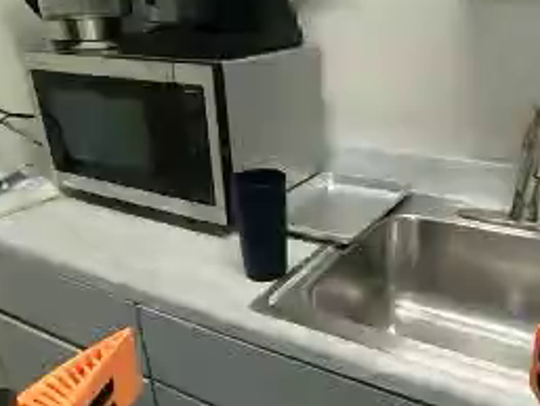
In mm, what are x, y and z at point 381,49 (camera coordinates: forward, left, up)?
(1042, -235, 317)

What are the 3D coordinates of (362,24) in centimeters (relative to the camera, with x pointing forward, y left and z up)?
(104.7, -19.6, 36.9)

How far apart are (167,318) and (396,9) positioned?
2.389 ft

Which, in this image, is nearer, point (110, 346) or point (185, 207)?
point (110, 346)

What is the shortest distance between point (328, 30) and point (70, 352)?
2.698 ft

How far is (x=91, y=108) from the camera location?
0.980m

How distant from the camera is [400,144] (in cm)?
108.6

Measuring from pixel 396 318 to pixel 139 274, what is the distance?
1.611 ft

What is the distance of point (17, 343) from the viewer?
1.047 m

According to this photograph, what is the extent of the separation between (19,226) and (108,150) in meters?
0.218

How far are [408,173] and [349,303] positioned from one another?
0.371 metres

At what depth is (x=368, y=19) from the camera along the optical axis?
103.6 cm

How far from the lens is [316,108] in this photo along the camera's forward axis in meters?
1.087

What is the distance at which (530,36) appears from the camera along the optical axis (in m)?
0.871

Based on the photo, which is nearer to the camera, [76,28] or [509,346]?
[509,346]

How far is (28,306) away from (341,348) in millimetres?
643

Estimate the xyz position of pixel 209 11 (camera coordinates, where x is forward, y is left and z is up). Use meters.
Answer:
(0.919, 0.102, 0.333)

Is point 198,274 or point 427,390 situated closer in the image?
point 427,390

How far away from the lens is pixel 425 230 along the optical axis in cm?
94.7

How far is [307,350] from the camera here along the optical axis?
631 mm

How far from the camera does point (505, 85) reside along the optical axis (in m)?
0.923

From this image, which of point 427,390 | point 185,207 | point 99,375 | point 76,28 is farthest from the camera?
point 76,28

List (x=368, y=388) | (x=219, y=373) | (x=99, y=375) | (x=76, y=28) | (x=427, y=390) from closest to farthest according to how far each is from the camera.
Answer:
(x=99, y=375) < (x=427, y=390) < (x=368, y=388) < (x=219, y=373) < (x=76, y=28)
